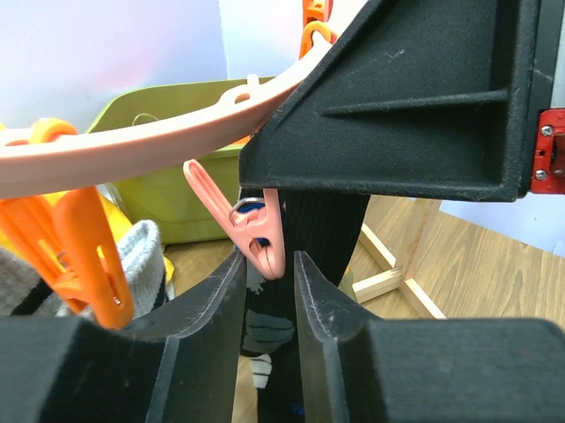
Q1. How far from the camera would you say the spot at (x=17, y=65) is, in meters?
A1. 0.452 m

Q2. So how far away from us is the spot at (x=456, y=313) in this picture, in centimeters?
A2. 42.5 cm

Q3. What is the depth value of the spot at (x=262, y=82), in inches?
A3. 24.3 in

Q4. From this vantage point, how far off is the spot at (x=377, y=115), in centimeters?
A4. 9.6 cm

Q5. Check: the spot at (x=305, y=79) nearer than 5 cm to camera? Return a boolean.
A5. false

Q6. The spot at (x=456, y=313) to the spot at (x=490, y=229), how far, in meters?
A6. 0.178 m

